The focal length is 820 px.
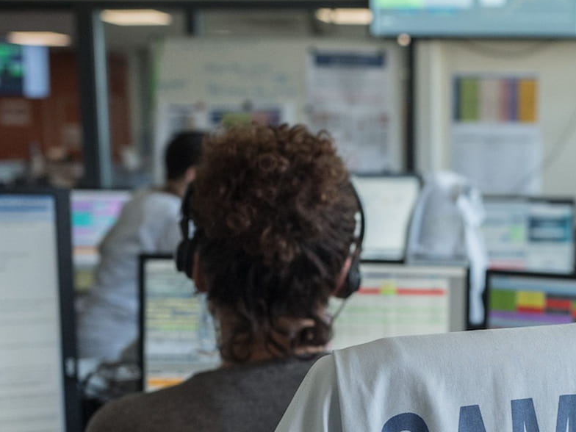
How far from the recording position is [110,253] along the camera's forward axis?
2.85m

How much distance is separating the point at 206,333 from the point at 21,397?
381 mm

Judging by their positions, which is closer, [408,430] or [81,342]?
[408,430]

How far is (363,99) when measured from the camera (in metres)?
4.04

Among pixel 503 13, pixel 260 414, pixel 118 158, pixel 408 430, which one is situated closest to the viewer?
pixel 408 430

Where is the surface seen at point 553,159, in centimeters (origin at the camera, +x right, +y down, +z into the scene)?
(131, -28, 394)

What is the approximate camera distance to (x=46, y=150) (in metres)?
11.7

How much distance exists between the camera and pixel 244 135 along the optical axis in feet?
3.65

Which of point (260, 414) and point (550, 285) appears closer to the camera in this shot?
point (260, 414)

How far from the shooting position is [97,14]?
4.11m

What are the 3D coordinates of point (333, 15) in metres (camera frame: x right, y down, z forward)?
(0.23, -1.00, 4.15)

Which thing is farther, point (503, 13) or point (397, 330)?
point (503, 13)

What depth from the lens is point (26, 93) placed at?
36.8 feet

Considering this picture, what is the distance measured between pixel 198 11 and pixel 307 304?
10.6ft

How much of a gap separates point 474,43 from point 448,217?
181cm

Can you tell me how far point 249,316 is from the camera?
1.04 metres

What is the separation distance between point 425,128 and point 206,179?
9.92 ft

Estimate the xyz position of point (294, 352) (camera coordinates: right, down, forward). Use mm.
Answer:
(9, 177, 1065)

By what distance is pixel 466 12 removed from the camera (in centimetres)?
378

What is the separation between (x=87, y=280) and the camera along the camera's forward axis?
3.86 metres

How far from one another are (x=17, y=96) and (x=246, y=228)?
37.2 ft

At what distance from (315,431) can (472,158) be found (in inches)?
139

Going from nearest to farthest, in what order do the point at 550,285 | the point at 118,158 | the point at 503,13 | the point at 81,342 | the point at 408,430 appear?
the point at 408,430
the point at 550,285
the point at 81,342
the point at 503,13
the point at 118,158
